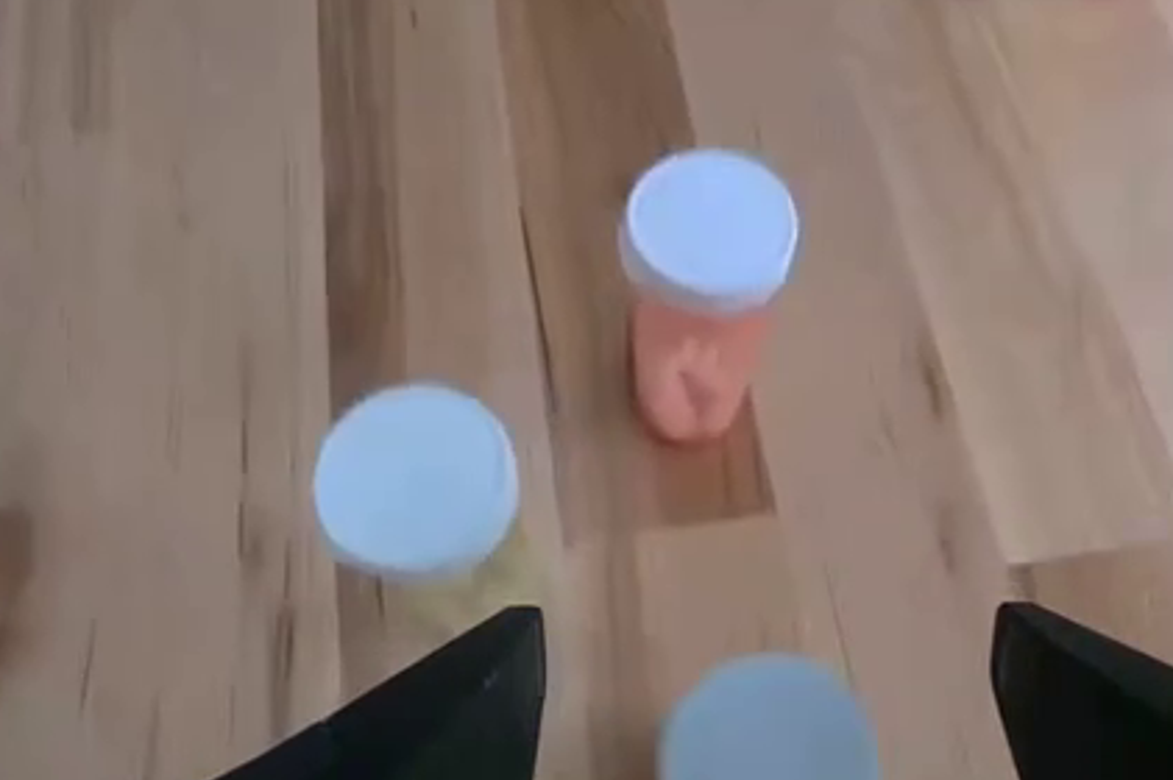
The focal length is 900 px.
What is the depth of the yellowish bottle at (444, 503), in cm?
11.0
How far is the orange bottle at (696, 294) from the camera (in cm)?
13.7
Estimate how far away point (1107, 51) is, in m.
0.233
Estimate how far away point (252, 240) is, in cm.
19.6
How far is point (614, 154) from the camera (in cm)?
21.1
